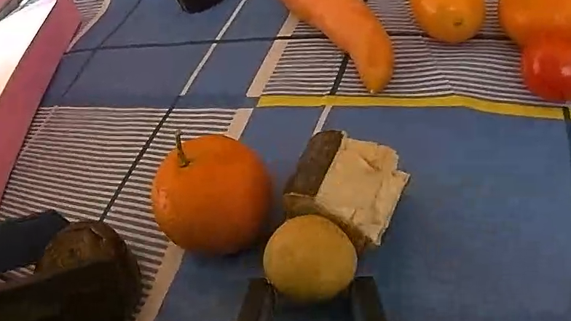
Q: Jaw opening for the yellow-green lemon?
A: 0.9 inches
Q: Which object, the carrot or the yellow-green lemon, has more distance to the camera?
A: The carrot
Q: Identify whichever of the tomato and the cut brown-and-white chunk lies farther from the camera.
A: The tomato
